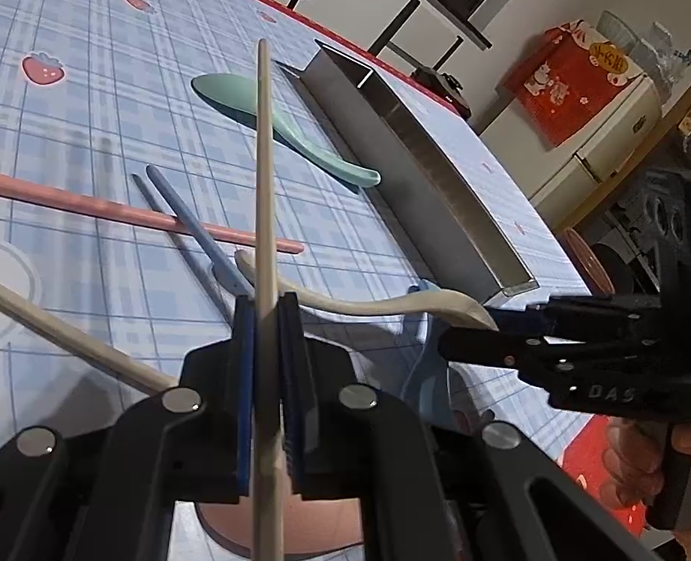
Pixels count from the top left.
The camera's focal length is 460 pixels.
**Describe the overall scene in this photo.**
Black grippers are working over a table covered with a blue and white plaid cloth, with one holding a cream chopstick and another holding a cream spoon. Colourful chopsticks and spoons lie around an open grey metal box. In the background is a white appliance with a red cloth draped over it.

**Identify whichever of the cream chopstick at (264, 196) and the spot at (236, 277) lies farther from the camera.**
spot at (236, 277)

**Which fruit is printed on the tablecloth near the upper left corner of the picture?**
A strawberry

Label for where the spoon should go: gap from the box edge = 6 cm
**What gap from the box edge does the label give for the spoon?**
The label gives a gap of 6 cm.

